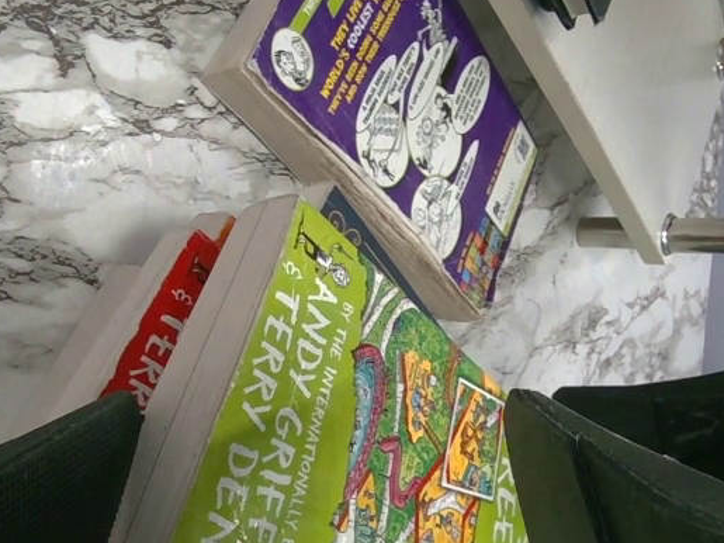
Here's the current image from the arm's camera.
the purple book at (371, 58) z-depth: 27 cm
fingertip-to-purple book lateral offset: Right by 2 cm
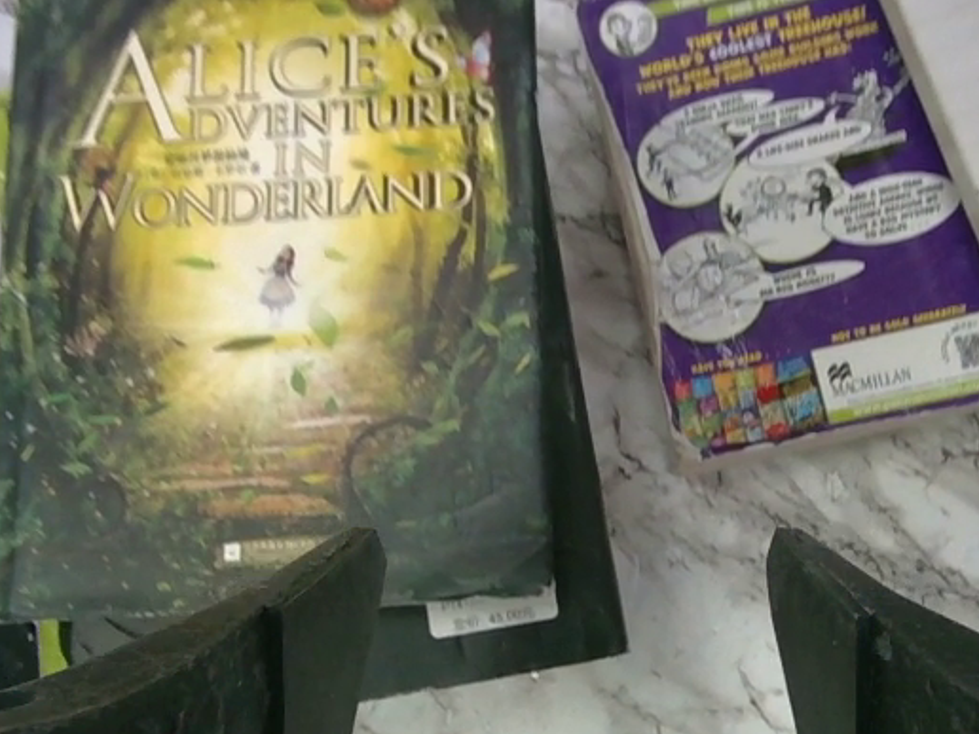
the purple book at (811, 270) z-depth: 31 cm
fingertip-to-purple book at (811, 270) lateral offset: Right by 8 cm
